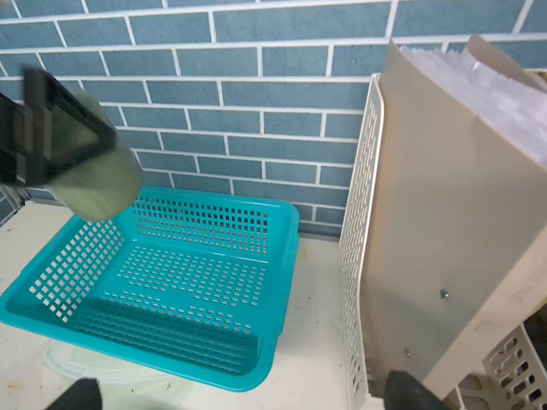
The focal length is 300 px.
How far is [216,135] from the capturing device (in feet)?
1.69

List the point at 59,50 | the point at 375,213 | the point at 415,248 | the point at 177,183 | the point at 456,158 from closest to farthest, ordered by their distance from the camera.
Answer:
the point at 456,158
the point at 415,248
the point at 375,213
the point at 59,50
the point at 177,183

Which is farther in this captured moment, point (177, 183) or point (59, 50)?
point (177, 183)

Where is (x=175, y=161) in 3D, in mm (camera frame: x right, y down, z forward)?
(-193, -78, 557)

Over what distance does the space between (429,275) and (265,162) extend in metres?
0.33

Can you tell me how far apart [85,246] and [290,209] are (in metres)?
0.34

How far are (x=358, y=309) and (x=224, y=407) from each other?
0.20 m

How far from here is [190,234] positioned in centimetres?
53.0

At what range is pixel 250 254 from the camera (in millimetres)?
528

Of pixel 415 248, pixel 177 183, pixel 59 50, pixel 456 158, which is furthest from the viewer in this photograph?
pixel 177 183

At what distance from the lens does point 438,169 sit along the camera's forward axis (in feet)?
0.79

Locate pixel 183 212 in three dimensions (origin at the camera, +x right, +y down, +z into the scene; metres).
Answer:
(-0.161, 0.014, 0.508)

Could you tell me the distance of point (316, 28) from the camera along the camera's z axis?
39.5cm

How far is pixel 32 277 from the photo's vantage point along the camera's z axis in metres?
0.37

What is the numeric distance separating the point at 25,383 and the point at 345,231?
50.6 cm

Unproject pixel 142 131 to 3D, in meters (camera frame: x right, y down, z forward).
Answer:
(-0.243, -0.127, 0.520)

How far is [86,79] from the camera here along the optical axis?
470 mm

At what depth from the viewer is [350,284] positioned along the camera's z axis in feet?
1.35

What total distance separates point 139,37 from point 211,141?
0.603ft

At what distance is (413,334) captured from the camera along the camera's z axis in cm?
28.4

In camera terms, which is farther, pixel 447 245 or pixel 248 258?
pixel 248 258

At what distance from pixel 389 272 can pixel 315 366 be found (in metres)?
0.17

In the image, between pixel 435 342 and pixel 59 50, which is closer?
pixel 435 342
